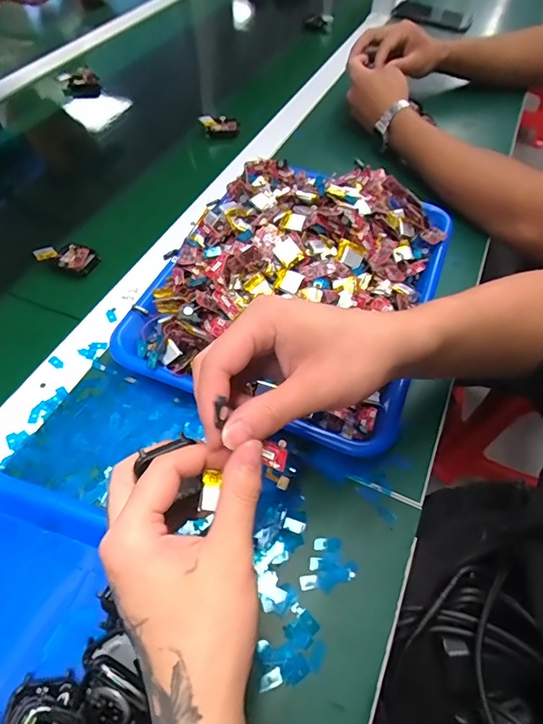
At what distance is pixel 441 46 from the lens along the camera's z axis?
65.3cm

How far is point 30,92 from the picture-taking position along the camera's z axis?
112.5cm

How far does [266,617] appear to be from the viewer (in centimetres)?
29.2

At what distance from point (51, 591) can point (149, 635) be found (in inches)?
5.77

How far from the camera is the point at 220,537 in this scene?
0.692 feet

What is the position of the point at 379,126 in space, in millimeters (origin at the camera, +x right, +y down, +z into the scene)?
(144, -313, 593)

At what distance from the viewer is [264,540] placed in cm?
32.1

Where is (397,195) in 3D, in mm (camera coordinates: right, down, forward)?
(137, -182, 488)

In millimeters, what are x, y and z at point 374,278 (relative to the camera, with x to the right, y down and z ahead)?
(97, -78, 419)

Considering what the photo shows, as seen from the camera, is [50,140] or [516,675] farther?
[50,140]

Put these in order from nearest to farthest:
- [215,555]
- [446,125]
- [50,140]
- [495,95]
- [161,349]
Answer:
1. [215,555]
2. [161,349]
3. [495,95]
4. [446,125]
5. [50,140]

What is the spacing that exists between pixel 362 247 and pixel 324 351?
213 mm

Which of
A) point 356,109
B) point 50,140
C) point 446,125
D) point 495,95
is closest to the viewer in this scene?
point 356,109

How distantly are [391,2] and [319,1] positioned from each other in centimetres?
124.4

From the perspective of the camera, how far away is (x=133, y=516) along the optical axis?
205 millimetres

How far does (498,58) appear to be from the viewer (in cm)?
67.6

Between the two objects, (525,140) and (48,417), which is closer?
(48,417)

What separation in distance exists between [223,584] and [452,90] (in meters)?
0.859

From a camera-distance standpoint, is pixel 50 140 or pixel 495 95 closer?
pixel 495 95

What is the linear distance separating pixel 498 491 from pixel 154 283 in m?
0.440

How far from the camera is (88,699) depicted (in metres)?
0.246

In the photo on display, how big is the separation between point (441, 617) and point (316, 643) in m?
0.111

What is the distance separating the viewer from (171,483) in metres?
0.221
